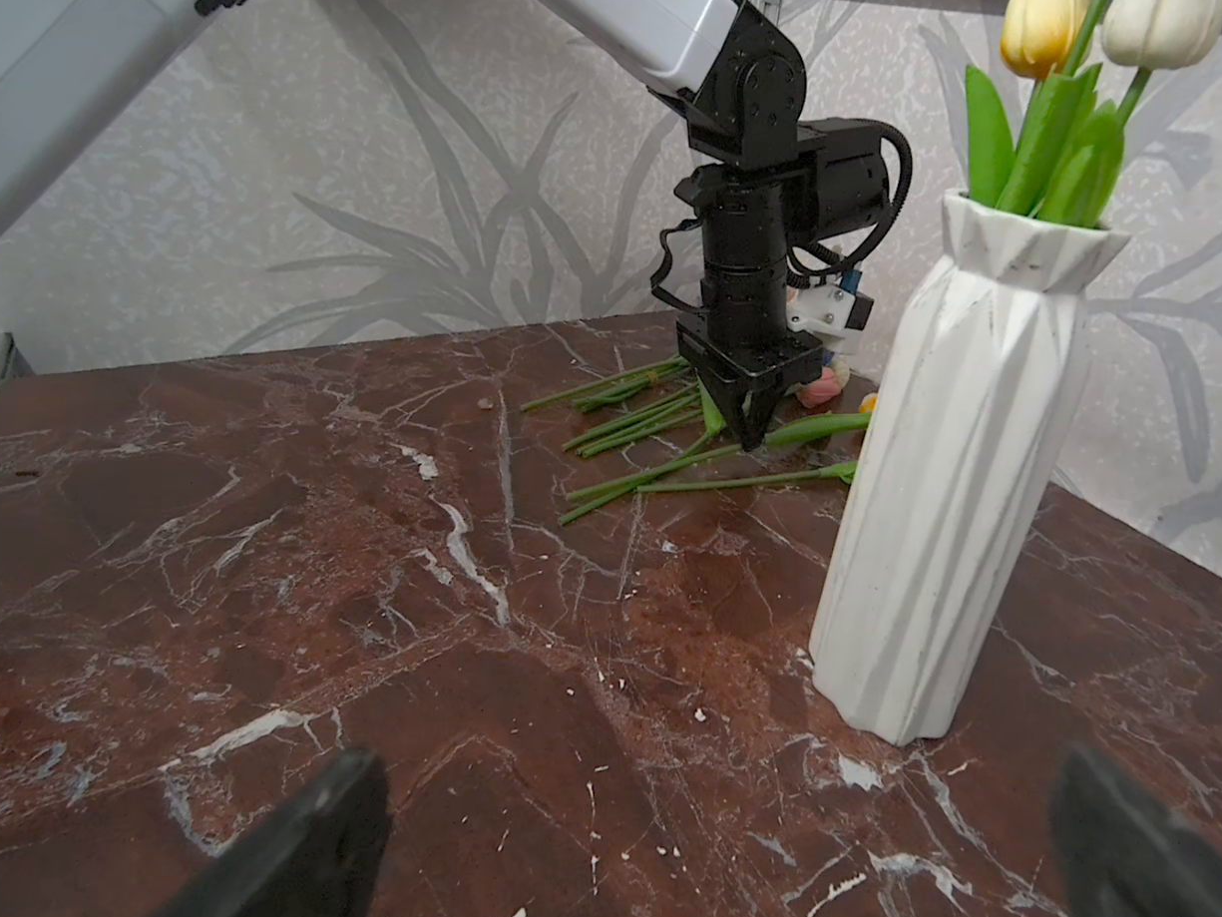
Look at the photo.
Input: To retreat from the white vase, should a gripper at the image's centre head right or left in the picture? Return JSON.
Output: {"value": "left"}
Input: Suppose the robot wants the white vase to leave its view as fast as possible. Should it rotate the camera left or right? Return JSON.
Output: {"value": "left"}
